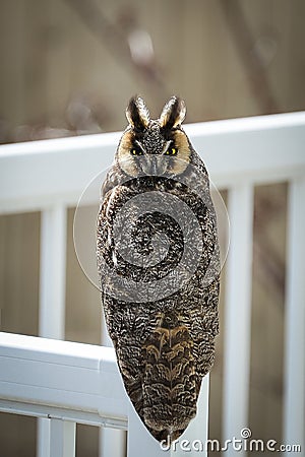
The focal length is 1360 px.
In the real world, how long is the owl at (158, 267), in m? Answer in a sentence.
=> The real-world length of the owl at (158, 267) comes to approximately 0.36 meters.
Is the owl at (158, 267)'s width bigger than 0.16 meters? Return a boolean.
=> false
